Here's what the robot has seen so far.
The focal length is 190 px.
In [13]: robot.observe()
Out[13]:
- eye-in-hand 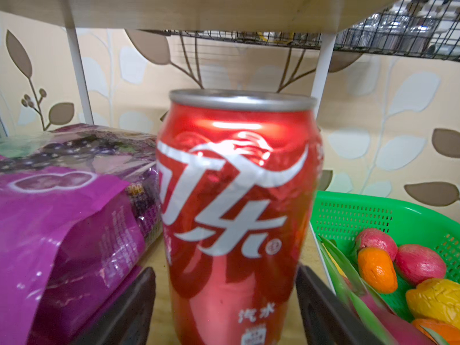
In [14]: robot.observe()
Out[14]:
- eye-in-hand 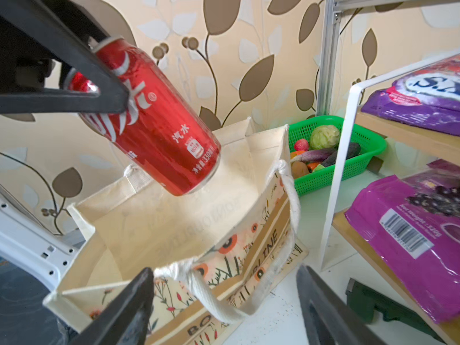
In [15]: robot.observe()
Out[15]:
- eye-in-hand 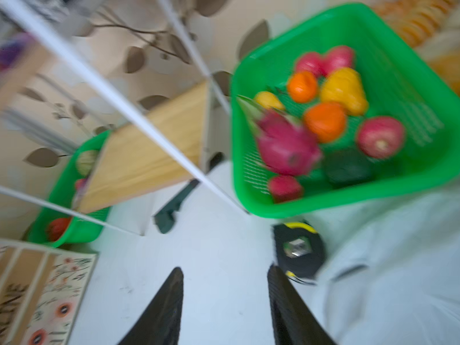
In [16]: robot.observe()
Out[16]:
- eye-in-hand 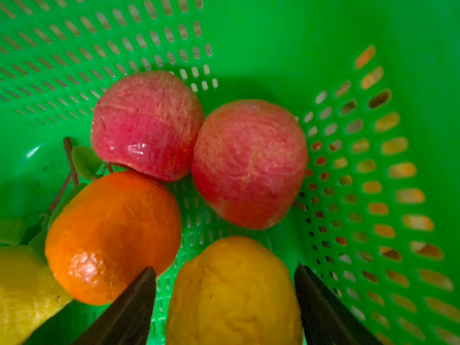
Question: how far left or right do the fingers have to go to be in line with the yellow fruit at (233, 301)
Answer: Right: 0.003 m

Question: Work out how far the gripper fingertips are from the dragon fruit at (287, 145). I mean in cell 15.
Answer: About 0.234 m

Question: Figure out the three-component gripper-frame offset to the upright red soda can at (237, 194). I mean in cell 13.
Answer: Right: 0.004 m, then up: 0.056 m, then back: 0.015 m

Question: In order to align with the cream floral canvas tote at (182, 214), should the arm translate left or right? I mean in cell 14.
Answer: Left

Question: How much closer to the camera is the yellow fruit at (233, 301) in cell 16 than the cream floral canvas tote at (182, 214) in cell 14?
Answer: 0.342 m

